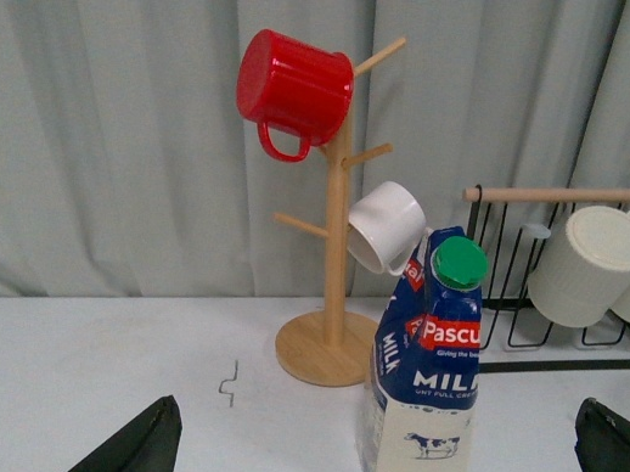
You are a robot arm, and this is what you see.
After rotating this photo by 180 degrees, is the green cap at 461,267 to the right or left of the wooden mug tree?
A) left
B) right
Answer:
A
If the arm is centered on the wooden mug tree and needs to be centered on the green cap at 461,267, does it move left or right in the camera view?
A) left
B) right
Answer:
B
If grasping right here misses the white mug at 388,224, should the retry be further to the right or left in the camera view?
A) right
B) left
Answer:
A
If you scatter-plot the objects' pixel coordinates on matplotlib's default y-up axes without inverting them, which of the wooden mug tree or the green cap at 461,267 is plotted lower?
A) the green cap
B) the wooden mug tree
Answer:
A
